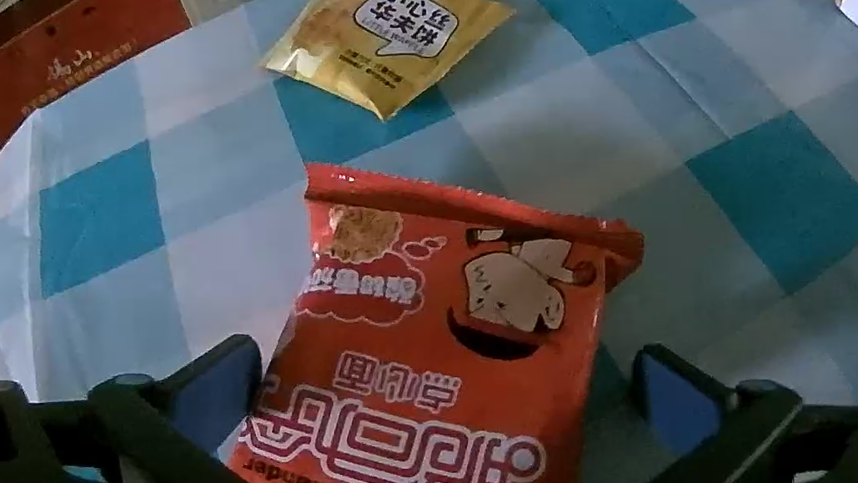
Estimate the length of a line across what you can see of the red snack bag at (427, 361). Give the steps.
Actual size ≈ 7.0 cm
Opposite edges: (288, 324), (584, 404)
Size in the image = √((584 − 288)² + (404 − 324)²) = 307 px
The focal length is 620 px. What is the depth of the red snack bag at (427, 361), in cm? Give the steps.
Depth = focal length × actual size ÷ size in the image = 620 × 7.0 ÷ 307 = 14.1 cm
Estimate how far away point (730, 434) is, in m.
0.079
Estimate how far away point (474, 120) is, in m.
0.207
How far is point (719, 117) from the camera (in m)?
0.198
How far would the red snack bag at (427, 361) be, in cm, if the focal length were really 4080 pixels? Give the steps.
Depth = focal length × actual size ÷ size in the image = 4080 × 7.0 ÷ 307 = 93.0 cm
